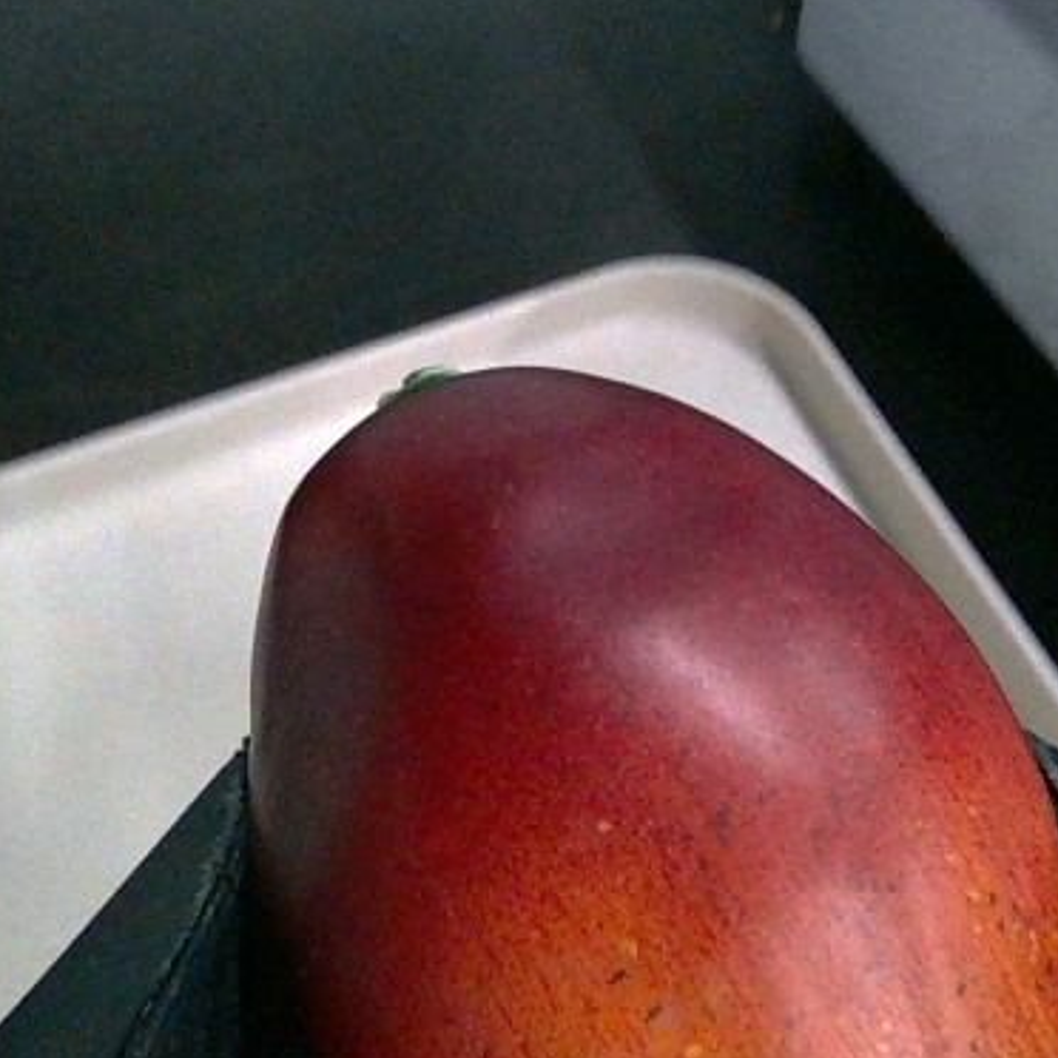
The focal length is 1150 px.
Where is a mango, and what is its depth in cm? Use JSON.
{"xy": [652, 772], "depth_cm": 6.9}
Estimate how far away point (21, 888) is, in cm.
19.1
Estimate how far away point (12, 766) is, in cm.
20.3
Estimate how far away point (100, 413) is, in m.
0.247
